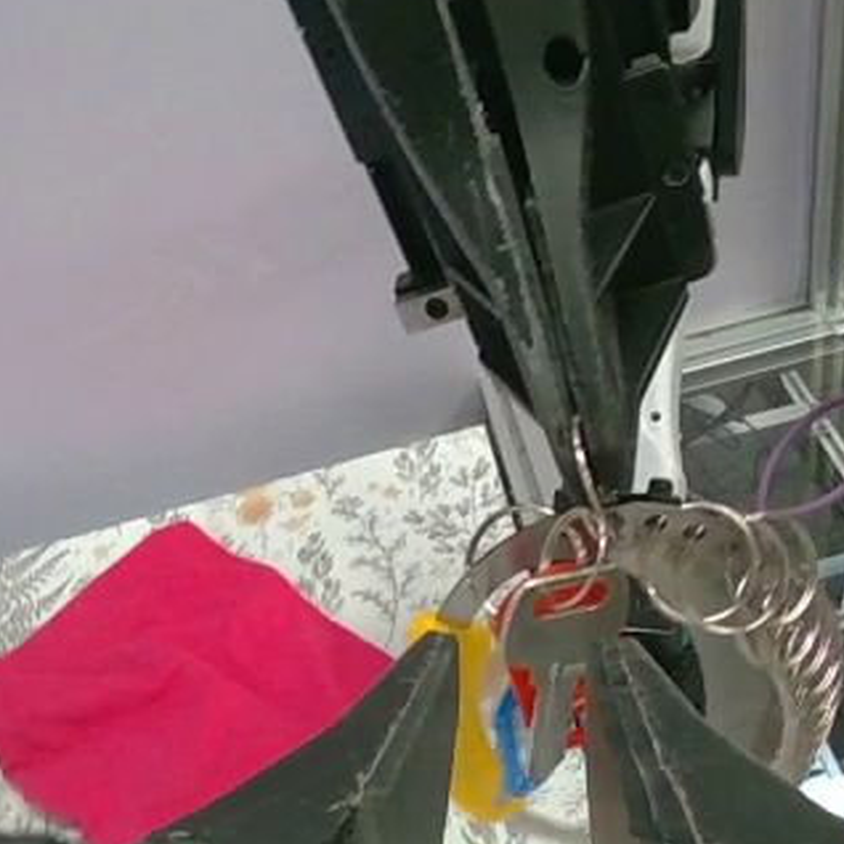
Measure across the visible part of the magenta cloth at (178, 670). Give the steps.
Physical span ≈ 21.2 cm
Opposite edges: (9, 776), (299, 595)
Span in the image = √((299 − 9)² + (776 − 595)²) = 342 px
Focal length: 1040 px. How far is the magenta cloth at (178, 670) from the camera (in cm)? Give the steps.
Distance from the camera = focal length × physical span ÷ span in the image = 1040 × 21.2 ÷ 342 = 64.5 cm
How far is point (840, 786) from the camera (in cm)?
57.5
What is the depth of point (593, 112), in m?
0.216
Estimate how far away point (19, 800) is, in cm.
64.6
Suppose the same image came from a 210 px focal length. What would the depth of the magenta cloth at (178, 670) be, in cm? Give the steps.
Distance from the camera = focal length × physical span ÷ span in the image = 210 × 21.2 ÷ 342 = 13.0 cm
